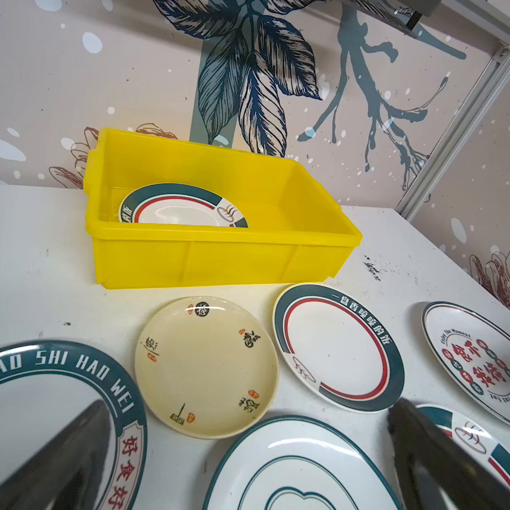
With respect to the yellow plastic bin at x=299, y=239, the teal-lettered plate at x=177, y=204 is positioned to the left in the frame.
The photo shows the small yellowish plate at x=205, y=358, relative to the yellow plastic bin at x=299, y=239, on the left.
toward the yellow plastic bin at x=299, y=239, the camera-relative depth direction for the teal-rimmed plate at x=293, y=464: farther
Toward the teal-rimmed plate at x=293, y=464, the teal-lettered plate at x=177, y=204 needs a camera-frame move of 16.2 centimeters right, 25.4 centimeters down and 23.2 centimeters back.
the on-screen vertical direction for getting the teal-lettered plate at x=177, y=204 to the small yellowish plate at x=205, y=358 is down
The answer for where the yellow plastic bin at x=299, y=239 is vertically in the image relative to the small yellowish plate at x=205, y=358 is up.
